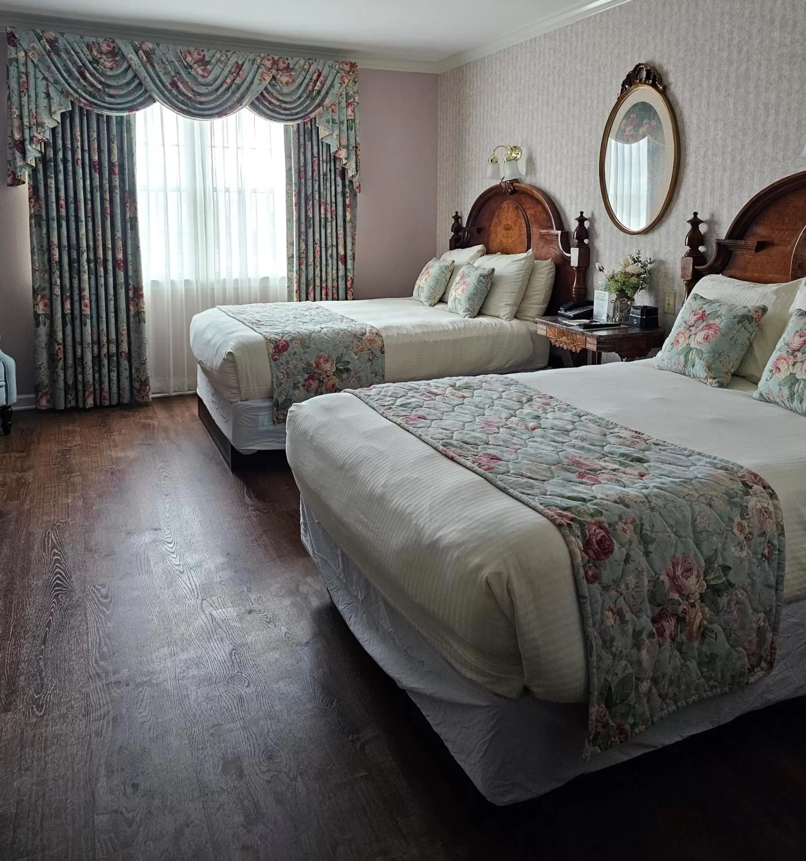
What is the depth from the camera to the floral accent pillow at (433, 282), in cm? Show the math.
Opposite edges: (442, 259), (423, 304)
Actual size across the view ≈ 34.2 cm
Size in pixels = √((442 - 423)² + (304 - 259)²) = 49 px
Focal length ≈ 790 px
Depth = focal length · actual size / size in pixels = 790 · 34.2 / 49 = 551.4 cm
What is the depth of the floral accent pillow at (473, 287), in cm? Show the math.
Opposite edges: (482, 267), (461, 317)
Actual size across the view ≈ 33.9 cm
Size in pixels = √((482 - 461)² + (317 - 267)²) = 54 px
Depth = focal length · actual size / size in pixels = 790 · 33.9 / 54 = 495.9 cm
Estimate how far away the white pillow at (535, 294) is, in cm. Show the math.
Opposite edges: (549, 259), (527, 322)
Actual size across the view ≈ 41.6 cm
Size in pixels = √((549 - 527)² + (322 - 259)²) = 67 px
Depth = focal length · actual size / size in pixels = 790 · 41.6 / 67 = 490.5 cm
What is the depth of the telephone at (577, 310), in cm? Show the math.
Opposite edges: (558, 310), (593, 309)
Actual size across the view ≈ 20.5 cm
Size in pixels = √((593 - 558)² + (310 - 309)²) = 35 px
Depth = focal length · actual size / size in pixels = 790 · 20.5 / 35 = 462.7 cm
